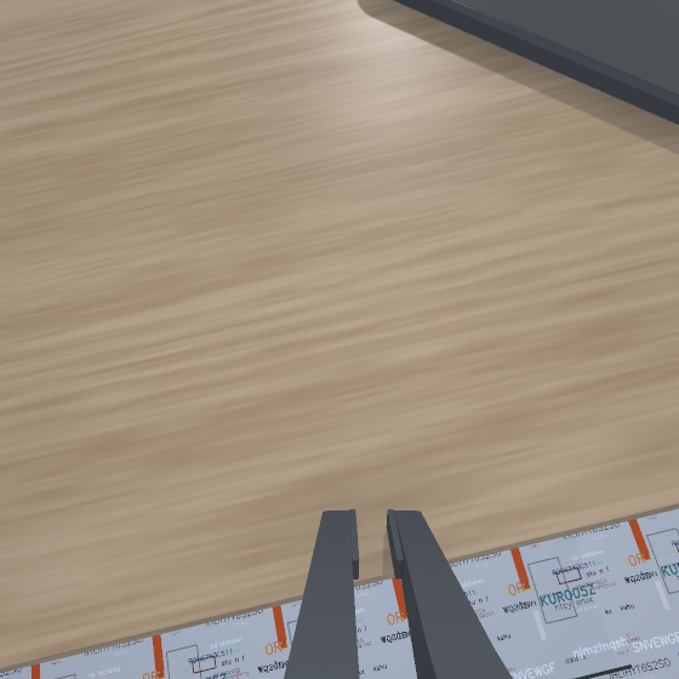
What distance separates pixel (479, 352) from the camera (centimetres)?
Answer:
11.3
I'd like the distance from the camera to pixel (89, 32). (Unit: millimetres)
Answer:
146
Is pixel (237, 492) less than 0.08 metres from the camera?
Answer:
No.
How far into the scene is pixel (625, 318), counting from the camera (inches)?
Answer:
4.5
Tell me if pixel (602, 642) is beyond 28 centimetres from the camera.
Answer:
Yes.
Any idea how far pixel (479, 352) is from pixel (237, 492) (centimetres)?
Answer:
8.2
